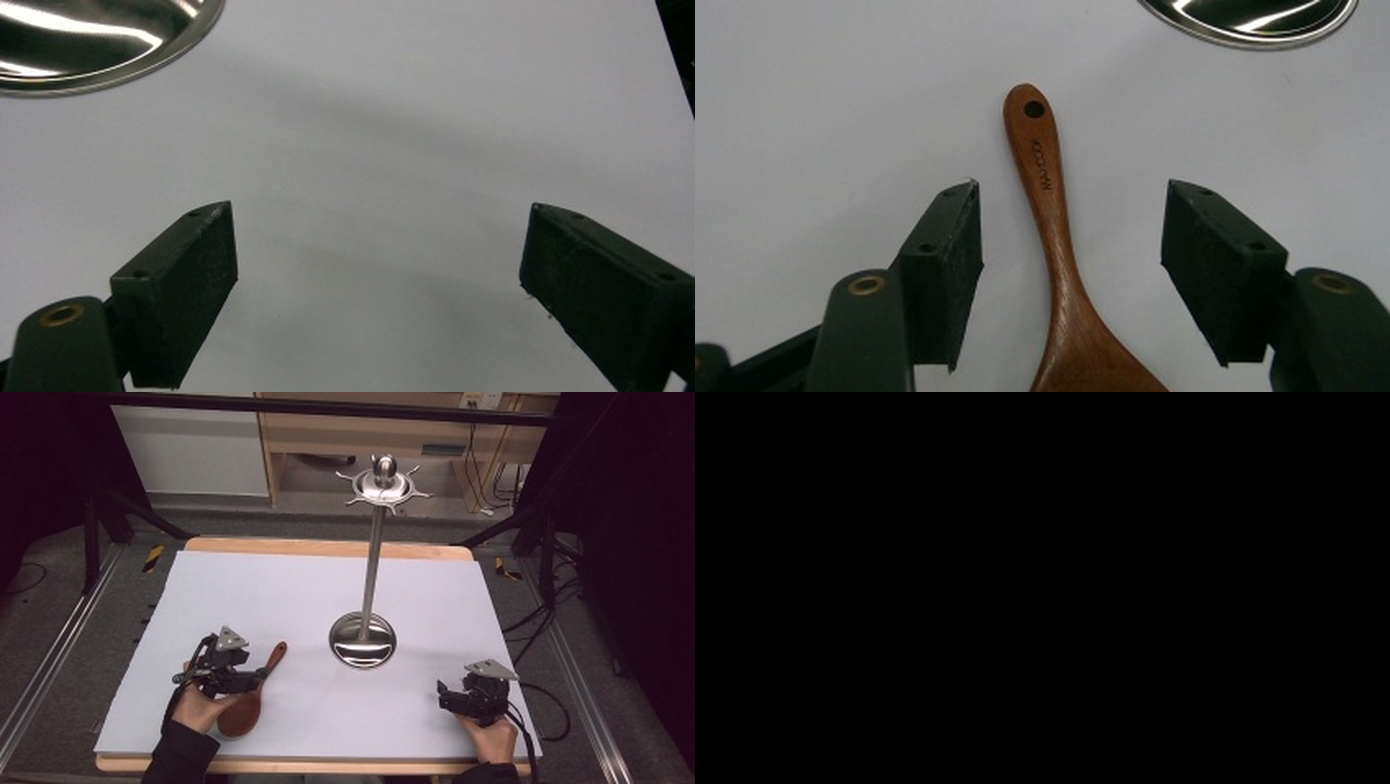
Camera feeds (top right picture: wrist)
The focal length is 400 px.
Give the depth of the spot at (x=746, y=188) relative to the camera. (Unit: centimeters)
17.4 cm

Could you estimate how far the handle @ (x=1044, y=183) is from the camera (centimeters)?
16.9 cm

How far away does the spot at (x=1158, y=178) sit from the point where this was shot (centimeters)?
18.6 cm

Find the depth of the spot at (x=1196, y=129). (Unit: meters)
0.199 m

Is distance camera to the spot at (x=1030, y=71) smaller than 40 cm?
yes

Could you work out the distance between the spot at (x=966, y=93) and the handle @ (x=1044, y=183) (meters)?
0.069 m

